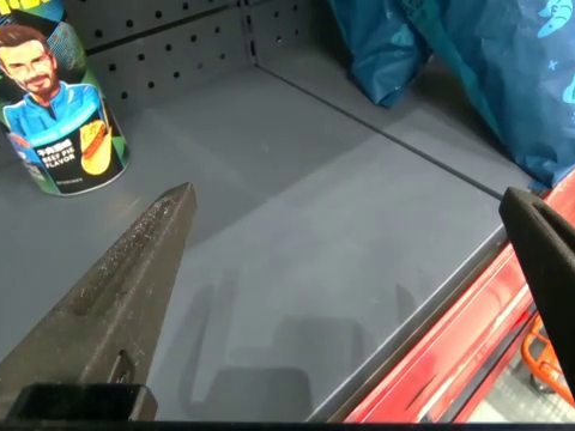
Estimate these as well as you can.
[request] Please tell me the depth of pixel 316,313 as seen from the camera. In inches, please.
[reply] 8.7 in.
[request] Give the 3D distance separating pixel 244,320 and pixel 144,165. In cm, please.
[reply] 15.5 cm.
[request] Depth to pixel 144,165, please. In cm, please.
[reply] 30.7 cm.
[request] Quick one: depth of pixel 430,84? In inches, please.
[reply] 14.4 in.
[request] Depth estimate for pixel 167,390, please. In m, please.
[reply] 0.198 m.
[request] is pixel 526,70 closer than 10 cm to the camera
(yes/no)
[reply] No.
